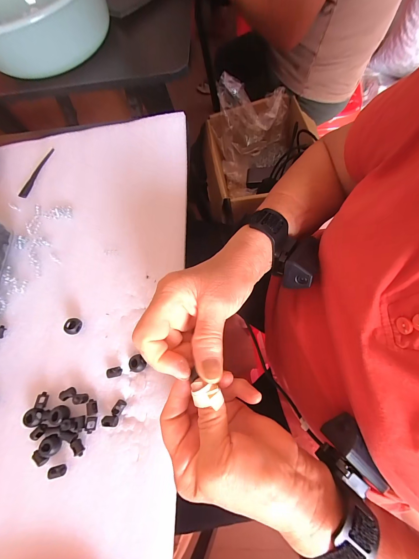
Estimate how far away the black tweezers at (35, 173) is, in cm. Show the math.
Edges: (53, 149), (21, 198)
Actual size across the line of sight ≈ 8.6 cm
Size in the image = √((53 - 21)² + (198 - 149)²) = 59 px
Focal length ≈ 260 px
Depth = focal length · actual size / size in the image = 260 · 8.6 / 59 = 37.9 cm
